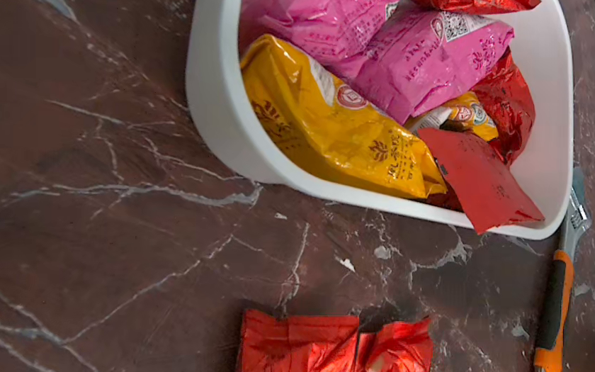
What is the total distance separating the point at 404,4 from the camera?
0.888ft

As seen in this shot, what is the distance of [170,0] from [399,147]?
116 mm

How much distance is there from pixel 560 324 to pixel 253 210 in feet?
0.912

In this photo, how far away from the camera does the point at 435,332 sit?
29.9 centimetres

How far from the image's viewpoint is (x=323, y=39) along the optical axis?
0.635 ft

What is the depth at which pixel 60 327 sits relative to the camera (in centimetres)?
19.3

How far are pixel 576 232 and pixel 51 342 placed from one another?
39.0cm

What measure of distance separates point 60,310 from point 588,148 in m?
0.461

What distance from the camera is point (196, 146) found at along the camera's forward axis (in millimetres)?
220

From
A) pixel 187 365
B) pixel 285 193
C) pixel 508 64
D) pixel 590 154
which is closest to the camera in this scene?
pixel 187 365

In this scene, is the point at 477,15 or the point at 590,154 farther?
the point at 590,154

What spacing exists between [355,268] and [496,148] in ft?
0.365

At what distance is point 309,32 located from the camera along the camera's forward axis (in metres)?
0.186

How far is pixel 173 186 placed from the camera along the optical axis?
0.215m

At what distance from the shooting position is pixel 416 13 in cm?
25.3

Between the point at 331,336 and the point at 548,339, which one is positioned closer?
the point at 331,336

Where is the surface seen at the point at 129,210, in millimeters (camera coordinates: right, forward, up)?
(-62, 206, -8)

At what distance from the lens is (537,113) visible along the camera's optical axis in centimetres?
30.3

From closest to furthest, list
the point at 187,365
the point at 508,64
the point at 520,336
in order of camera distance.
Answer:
the point at 187,365 → the point at 508,64 → the point at 520,336

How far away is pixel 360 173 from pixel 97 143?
0.100m

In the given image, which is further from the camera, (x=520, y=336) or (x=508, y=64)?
(x=520, y=336)

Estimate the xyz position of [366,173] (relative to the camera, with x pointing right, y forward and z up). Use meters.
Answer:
(0.029, 0.191, 0.005)

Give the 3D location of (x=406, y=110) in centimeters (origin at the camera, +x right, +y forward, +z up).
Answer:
(5.3, 22.0, 3.4)
